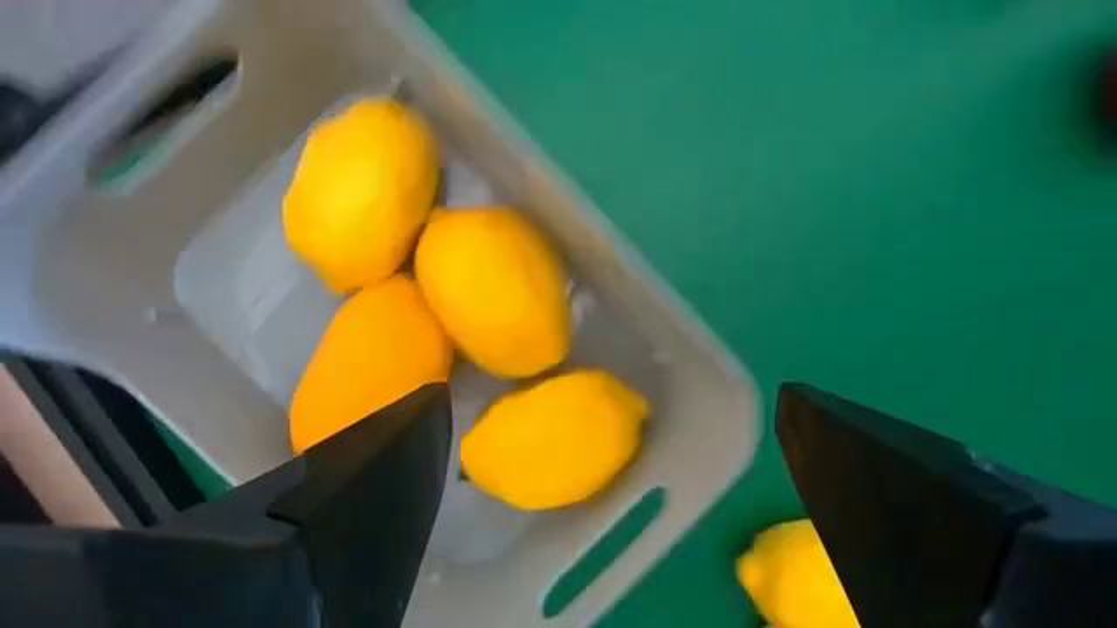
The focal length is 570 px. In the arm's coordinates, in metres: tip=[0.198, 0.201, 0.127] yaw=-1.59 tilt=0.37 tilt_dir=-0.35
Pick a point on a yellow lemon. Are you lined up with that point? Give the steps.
Yellow lemon: pixel (552, 442)
Spot straight below the gripper: (560, 375)
Offset right in the image ~ -0.004 m
Offset up in the image ~ -0.022 m
Image right, in the arm's axes = (cos(yaw), sin(yaw)) = (cos(-1.59), sin(-1.59)) = (-0.019, -1.000)
Image up, in the arm's axes = (-sin(yaw), cos(yaw)) = (1.000, -0.019)
Move = offset right * image right + offset up * image up = -0.004 * (-0.019, -1.000) + (-0.022) * (1.000, -0.019) = (-0.022, 0.004) m
Target = tip + move = (0.198, 0.201) + (-0.022, 0.004) = (0.176, 0.205) m
Length of the move = sqrt((-0.022)**2 + 0.004**2) = 0.022 m
Lined up (within 0.02 m)? 0.022 >= 0.02, so no
